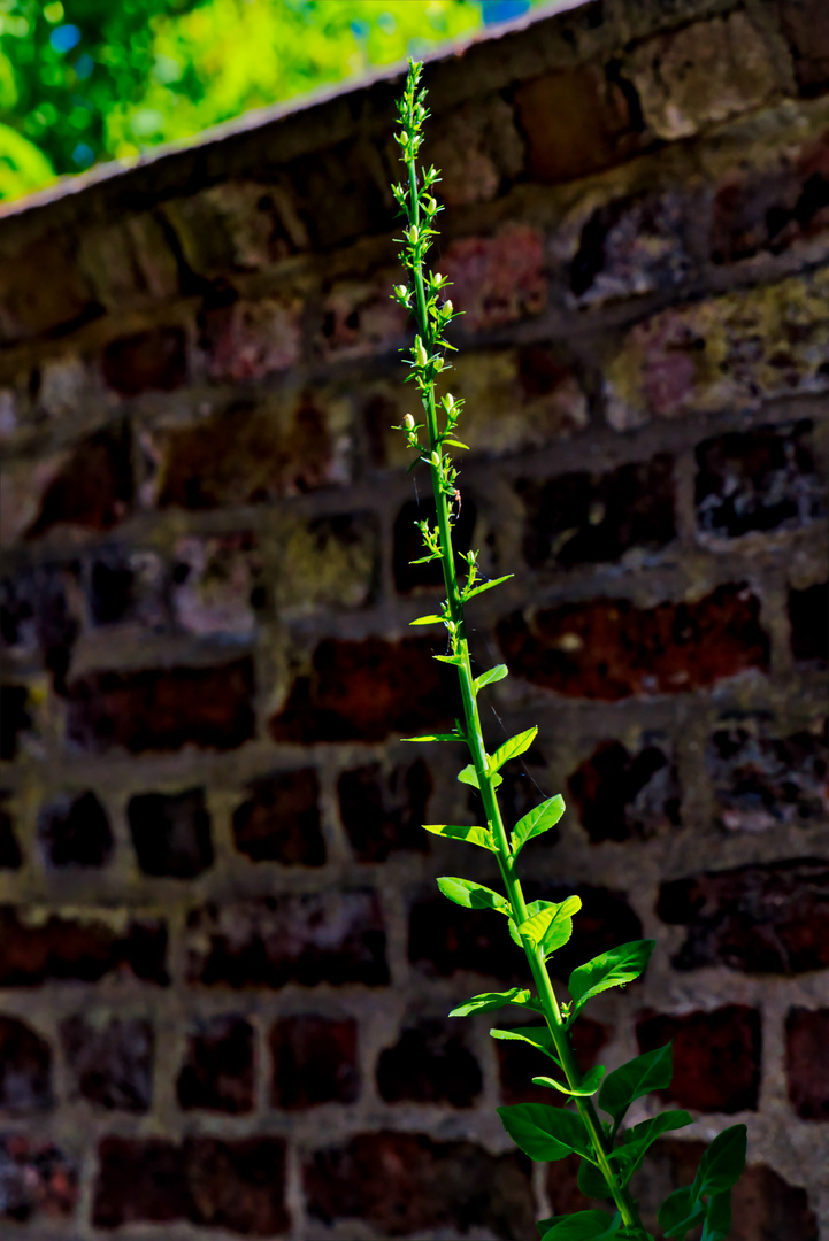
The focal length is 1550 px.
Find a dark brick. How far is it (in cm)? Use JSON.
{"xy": [637, 646], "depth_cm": 120.5}
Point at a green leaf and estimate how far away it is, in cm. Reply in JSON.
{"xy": [545, 1131], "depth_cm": 84.0}
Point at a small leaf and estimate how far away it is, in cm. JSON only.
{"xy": [636, 1081], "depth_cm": 85.2}
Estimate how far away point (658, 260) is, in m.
1.22
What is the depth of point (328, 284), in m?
1.36
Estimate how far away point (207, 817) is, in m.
1.39
